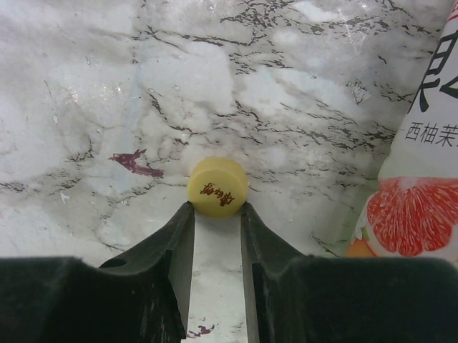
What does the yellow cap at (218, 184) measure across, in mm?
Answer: 28
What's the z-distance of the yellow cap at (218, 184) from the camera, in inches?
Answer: 5.3
